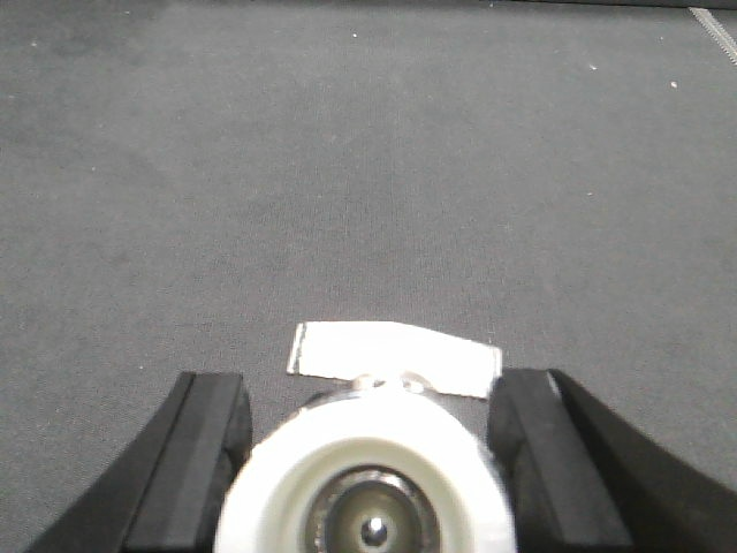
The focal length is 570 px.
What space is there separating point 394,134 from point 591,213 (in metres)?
0.22

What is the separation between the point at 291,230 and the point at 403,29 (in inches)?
16.57

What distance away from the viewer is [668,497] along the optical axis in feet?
0.23

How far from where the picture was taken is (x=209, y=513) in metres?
0.08

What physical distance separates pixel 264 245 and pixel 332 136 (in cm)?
17.8

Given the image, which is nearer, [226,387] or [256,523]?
[256,523]

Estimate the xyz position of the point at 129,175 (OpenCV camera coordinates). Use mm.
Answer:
(-238, -82, 572)

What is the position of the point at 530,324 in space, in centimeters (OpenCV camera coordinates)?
(13.0, 5.4, 45.9)

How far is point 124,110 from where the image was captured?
64.7 centimetres

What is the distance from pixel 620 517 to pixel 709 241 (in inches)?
21.20

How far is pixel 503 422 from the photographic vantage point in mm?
101

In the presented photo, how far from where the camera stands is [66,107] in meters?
0.65

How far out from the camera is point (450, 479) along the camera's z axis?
0.295 feet

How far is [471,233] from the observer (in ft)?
1.74

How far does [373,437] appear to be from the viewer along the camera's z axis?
0.09m

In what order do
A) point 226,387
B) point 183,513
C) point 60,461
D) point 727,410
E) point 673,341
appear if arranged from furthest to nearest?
1. point 673,341
2. point 727,410
3. point 60,461
4. point 226,387
5. point 183,513

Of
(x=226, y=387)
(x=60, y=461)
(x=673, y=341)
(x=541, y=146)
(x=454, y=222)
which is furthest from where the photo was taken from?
(x=541, y=146)

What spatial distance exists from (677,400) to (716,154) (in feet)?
1.11

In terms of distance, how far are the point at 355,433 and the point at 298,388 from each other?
13.08 inches

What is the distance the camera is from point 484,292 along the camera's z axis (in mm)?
481

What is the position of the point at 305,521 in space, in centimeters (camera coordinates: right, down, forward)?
(-1.0, 4.1, 9.0)

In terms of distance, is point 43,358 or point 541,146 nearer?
point 43,358

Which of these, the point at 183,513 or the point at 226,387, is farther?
the point at 226,387
